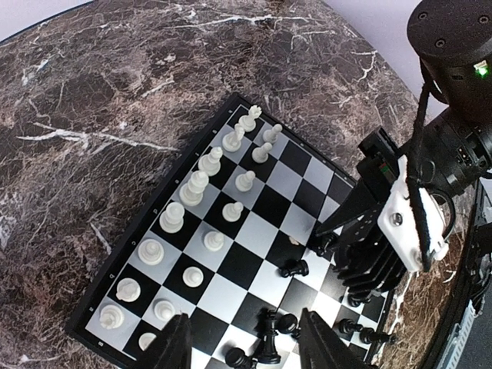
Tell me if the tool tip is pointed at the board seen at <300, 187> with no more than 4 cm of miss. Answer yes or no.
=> No.
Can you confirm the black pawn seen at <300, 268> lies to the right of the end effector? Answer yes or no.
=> Yes.
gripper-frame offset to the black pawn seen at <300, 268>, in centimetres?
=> right 5.0, down 6.7, forward 10.7
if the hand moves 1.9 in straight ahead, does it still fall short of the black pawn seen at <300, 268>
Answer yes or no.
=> Yes.
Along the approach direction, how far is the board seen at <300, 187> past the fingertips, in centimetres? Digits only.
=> 17.5
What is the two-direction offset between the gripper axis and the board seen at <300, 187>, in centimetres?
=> right 5.7, down 2.1
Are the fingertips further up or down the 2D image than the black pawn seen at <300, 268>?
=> Down.
